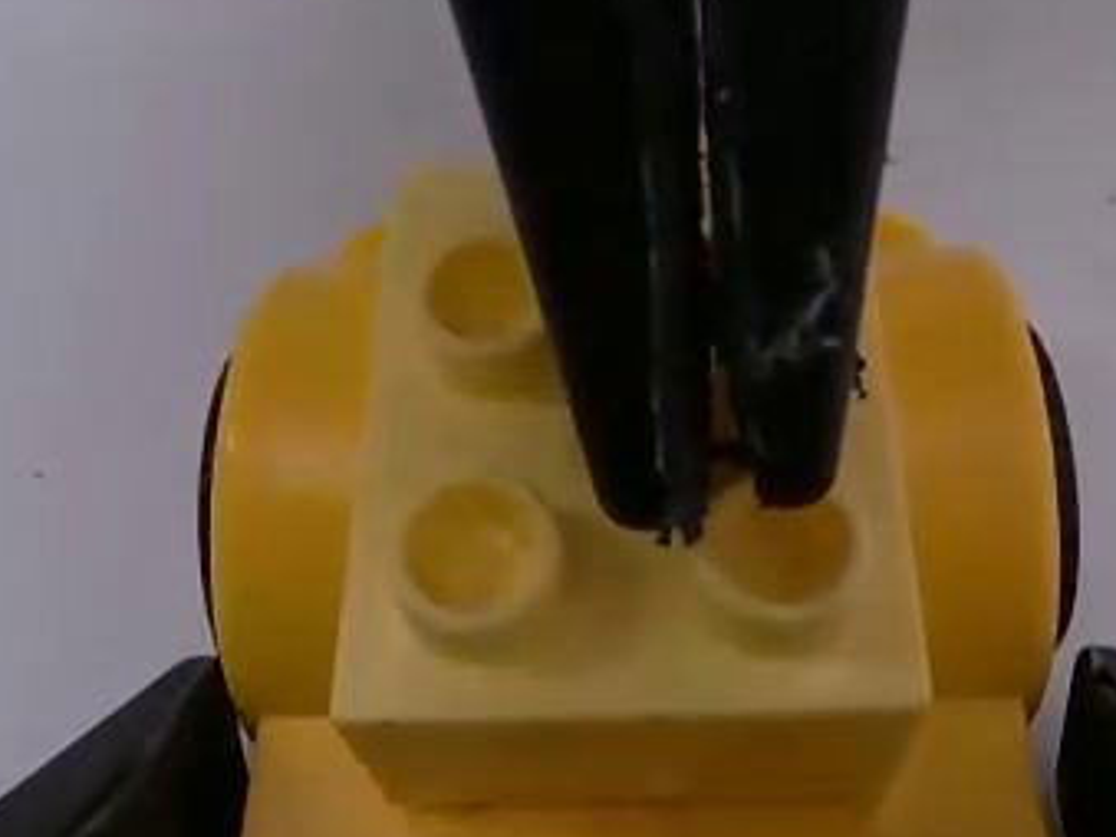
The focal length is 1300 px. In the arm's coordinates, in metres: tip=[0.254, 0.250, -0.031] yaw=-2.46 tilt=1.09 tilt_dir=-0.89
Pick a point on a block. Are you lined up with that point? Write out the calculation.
Block: at (538, 654)
Spot straight below the gripper: (658, 729)
Error right in the picture: about -0.006 m
Error up in the picture: about -0.004 m
Picture right, in the arm's axes = (cos(yaw), sin(yaw)) = (cos(-2.46), sin(-2.46)) = (-0.777, -0.630)
Picture up, in the arm's axes = (-sin(yaw), cos(yaw)) = (0.630, -0.777)
Move = error right * picture right + error up * picture up = -0.006 * (-0.777, -0.630) + (-0.004) * (0.630, -0.777) = (0.002, 0.007) m
Target = tip + move = (0.254, 0.250) + (0.002, 0.007) = (0.256, 0.257) m
Length of the move = sqrt(0.002^2 + 0.007^2) = 0.007 m
Lined up (within 0.02 m)? 0.007 < 0.02, so yes
